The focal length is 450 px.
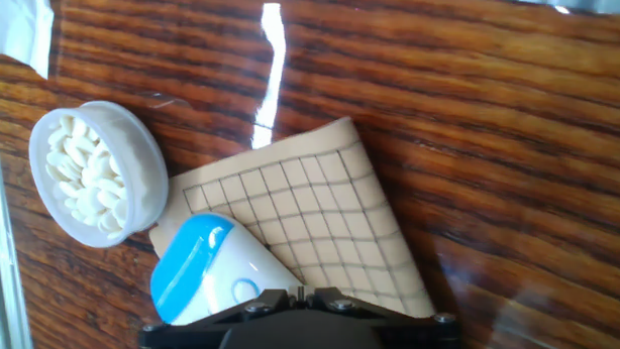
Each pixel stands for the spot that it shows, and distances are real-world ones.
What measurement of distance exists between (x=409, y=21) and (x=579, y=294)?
197mm

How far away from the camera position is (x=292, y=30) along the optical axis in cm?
31.9

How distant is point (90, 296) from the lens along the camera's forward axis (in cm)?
53.9

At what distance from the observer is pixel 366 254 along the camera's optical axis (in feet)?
1.05

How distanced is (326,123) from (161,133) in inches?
6.52

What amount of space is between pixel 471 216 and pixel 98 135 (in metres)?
0.29

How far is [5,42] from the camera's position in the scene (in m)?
0.47

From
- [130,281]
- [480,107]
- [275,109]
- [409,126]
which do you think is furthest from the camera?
[130,281]

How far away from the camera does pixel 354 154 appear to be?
0.29 m

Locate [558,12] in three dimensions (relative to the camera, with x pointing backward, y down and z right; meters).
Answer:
(-0.245, -0.087, 0.133)

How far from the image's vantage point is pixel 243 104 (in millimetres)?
357

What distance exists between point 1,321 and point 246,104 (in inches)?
22.35

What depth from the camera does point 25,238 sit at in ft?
1.88

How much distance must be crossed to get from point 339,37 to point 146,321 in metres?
0.37

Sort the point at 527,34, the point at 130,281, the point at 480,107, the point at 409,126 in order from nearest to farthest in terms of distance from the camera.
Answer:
the point at 527,34, the point at 480,107, the point at 409,126, the point at 130,281

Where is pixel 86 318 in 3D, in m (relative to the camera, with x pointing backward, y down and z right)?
(-0.558, 0.175, -0.272)

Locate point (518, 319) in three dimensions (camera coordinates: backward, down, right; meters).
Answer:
(-0.306, 0.096, 0.138)

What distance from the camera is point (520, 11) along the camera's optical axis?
0.25m

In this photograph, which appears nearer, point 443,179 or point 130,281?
point 443,179

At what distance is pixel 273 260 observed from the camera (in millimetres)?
369

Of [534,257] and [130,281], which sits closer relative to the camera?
[534,257]

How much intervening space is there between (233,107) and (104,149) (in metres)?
0.12
